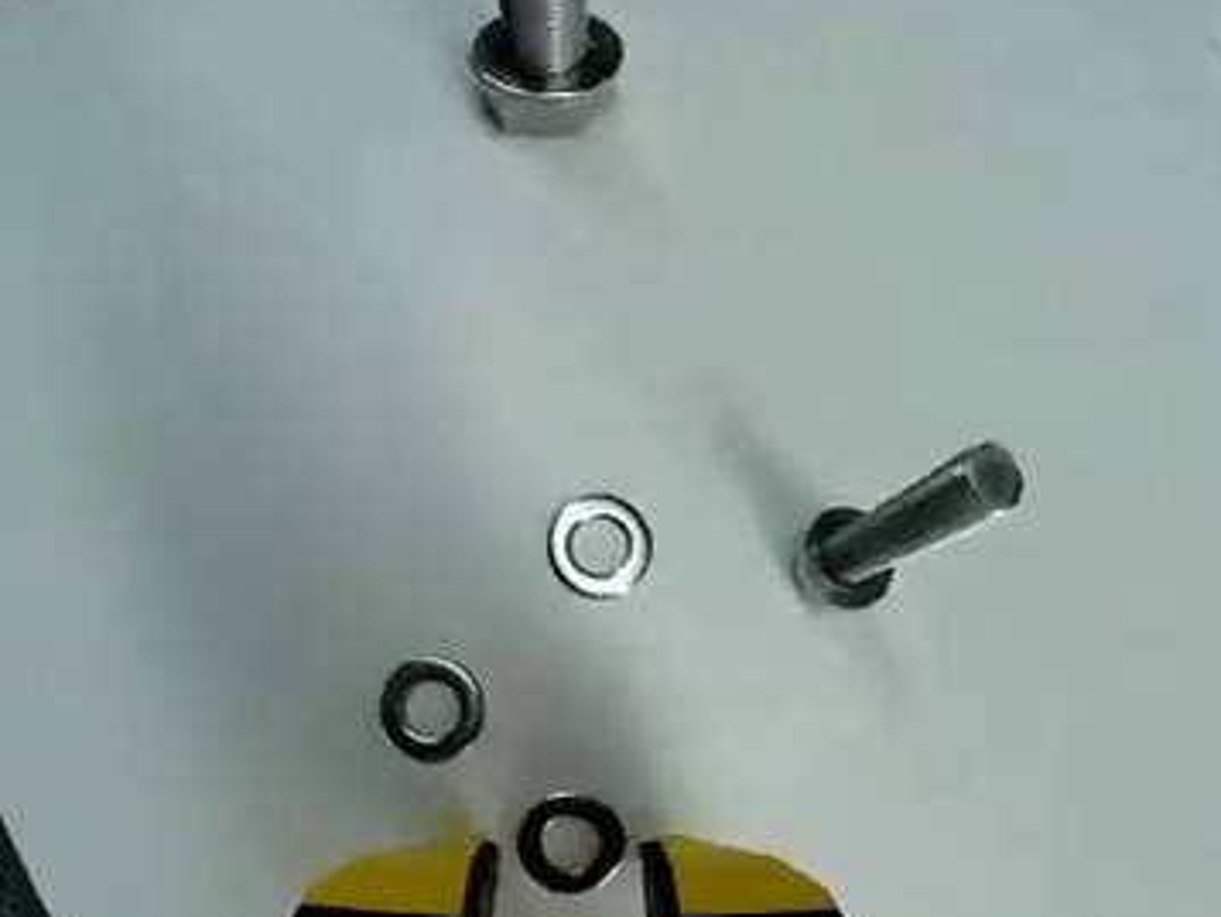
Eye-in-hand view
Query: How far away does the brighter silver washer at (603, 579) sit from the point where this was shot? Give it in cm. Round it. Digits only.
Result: 13
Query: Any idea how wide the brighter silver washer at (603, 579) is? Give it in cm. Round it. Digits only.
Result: 2
